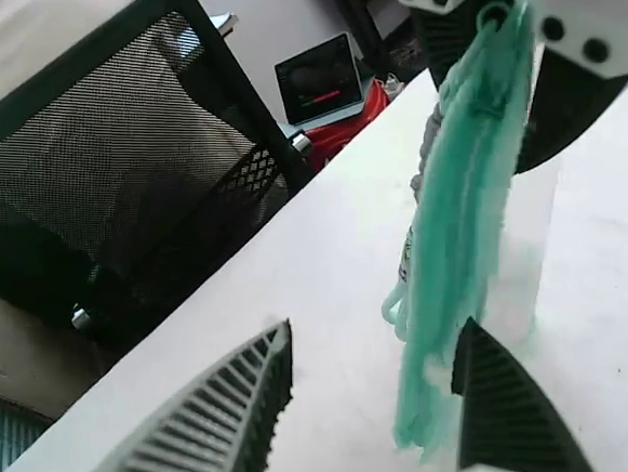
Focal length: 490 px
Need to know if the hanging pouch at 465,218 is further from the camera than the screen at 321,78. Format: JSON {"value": false}
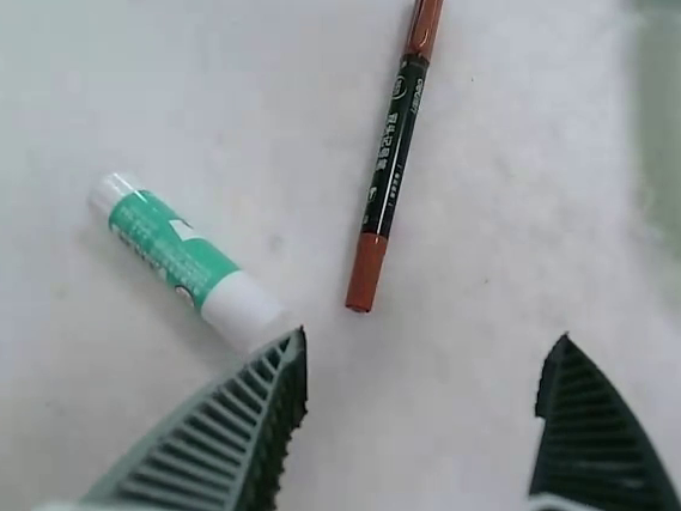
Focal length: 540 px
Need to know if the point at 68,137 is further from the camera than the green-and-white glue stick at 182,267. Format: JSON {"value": true}
